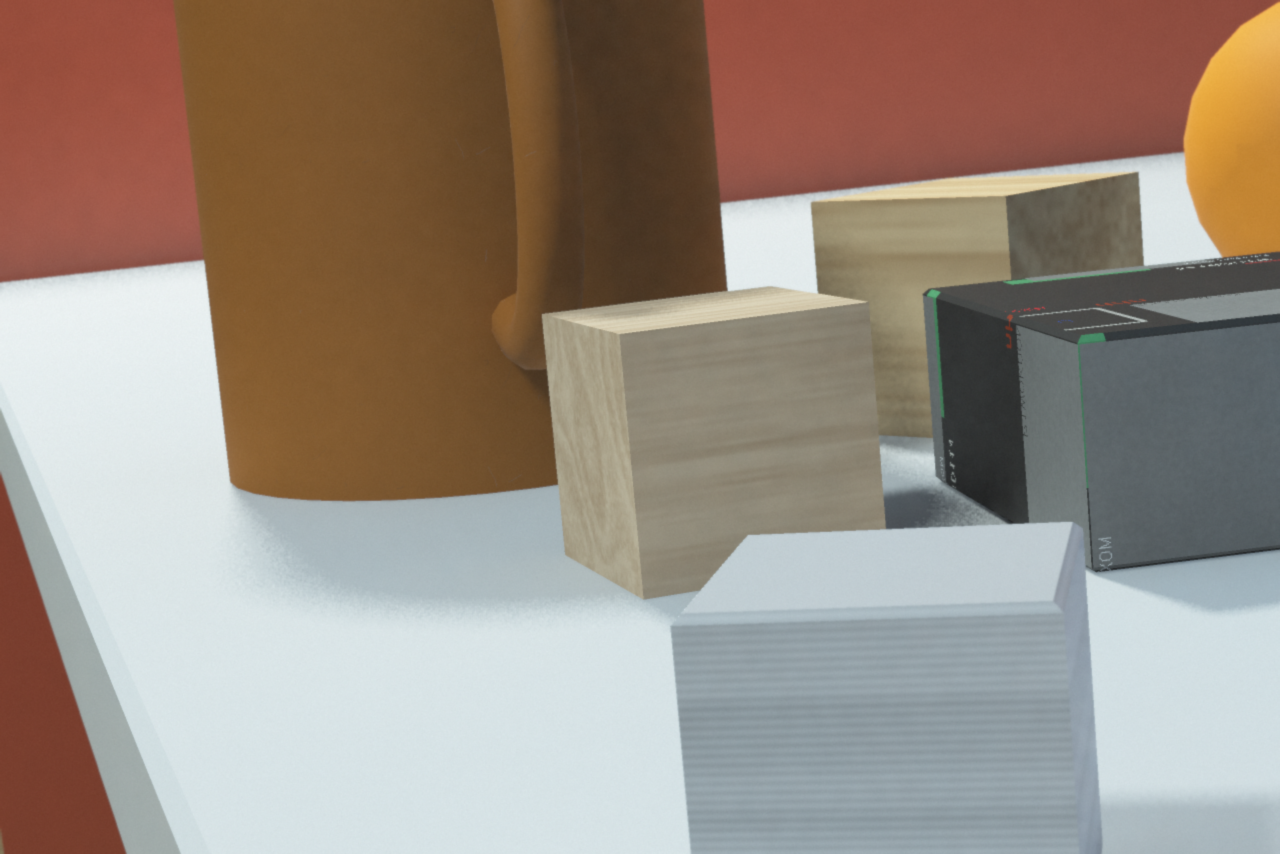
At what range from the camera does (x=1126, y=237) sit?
409 millimetres

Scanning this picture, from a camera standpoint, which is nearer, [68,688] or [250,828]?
[250,828]

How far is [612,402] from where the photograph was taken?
302 mm

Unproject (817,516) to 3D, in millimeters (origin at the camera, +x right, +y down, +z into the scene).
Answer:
(23, 11, 308)

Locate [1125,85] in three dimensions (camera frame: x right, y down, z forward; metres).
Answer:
(0.224, -0.158, 1.107)

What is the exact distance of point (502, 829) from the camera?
21.6 centimetres

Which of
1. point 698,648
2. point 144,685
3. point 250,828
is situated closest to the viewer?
point 698,648

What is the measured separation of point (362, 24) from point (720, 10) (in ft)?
2.24

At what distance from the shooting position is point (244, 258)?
39.6 cm

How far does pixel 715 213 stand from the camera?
41.4 centimetres

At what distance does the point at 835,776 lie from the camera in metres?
0.17

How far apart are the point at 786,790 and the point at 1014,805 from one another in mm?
16

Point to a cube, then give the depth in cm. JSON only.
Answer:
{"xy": [710, 429], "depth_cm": 30.1}

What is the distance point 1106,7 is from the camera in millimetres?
1099

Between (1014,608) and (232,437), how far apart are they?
0.26 meters

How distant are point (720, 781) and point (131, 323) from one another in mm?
593

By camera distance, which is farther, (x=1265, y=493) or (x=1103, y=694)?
(x=1265, y=493)

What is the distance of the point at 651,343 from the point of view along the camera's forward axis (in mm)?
298
